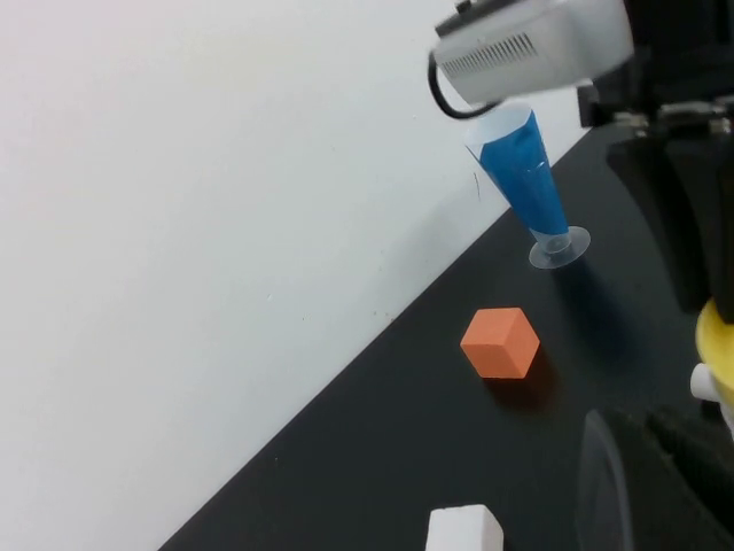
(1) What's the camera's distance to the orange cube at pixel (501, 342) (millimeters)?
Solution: I'd say 499mm.
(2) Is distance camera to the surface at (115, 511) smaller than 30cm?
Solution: No.
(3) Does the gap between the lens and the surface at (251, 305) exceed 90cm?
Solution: No.
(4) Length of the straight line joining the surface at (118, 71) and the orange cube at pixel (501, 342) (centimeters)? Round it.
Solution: The distance is about 34cm.
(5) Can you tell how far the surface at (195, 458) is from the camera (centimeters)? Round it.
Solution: I'd estimate 59cm.
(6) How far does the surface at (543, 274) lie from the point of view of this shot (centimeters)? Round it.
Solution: About 60cm.
